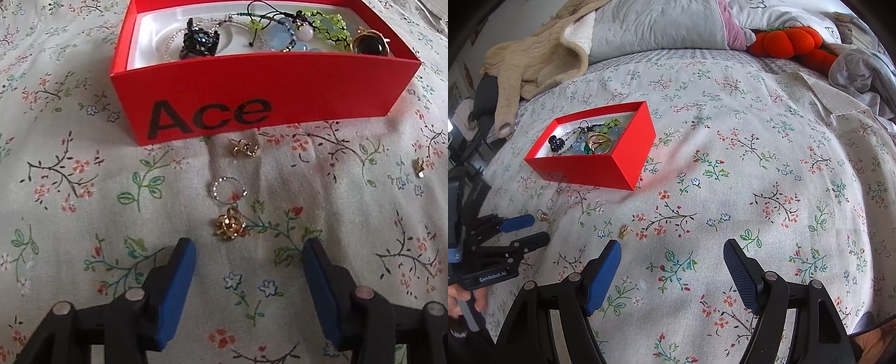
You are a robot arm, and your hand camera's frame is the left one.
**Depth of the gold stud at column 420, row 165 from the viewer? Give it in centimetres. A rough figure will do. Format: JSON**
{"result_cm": 14}

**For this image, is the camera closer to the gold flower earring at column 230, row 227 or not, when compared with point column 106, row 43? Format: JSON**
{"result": true}

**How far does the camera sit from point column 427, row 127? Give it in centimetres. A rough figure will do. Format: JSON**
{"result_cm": 16}

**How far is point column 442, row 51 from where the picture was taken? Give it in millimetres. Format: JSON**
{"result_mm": 230}

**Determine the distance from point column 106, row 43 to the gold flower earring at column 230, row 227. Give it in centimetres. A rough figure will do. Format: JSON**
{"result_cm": 19}

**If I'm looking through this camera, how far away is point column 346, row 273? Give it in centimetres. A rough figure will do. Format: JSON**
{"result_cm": 8}

